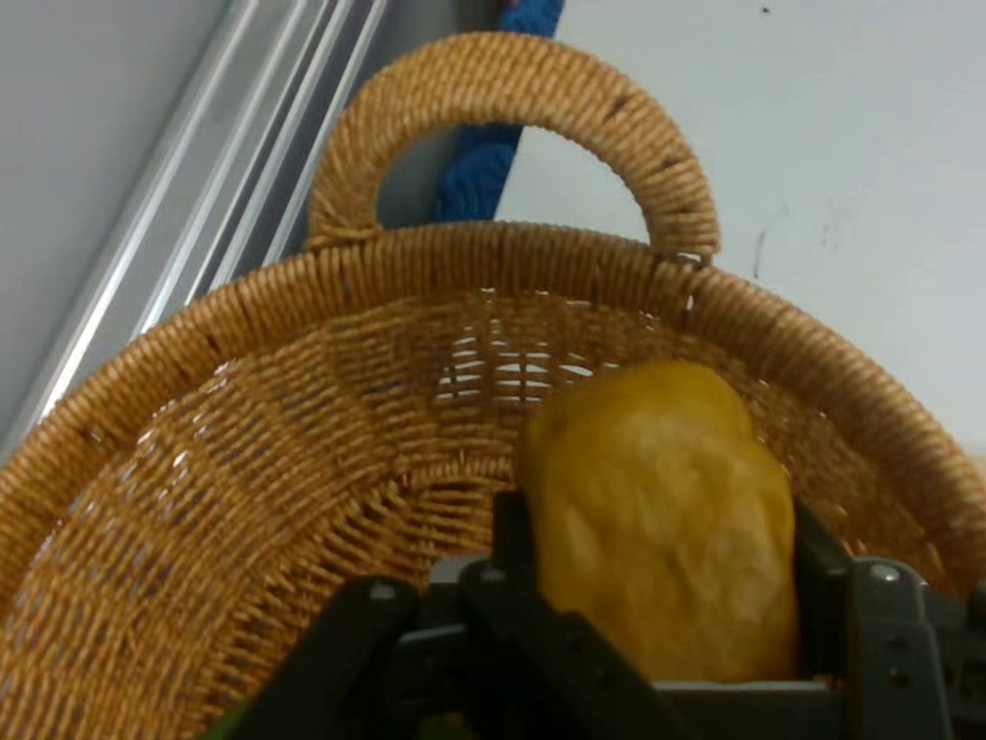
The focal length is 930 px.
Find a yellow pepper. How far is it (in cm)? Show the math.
Pixel: (666, 526)
Edge pixels: (533, 526), (793, 518)
Size in pixels = √((793 - 533)² + (526 - 518)²) = 260 px
True size ≈ 4.2 cm
Depth = focal length × true size / size in pixels = 930 × 4.2 / 260 = 15.0 cm
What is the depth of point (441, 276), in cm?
26.0
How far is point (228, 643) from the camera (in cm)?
28.8
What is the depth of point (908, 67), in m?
0.369
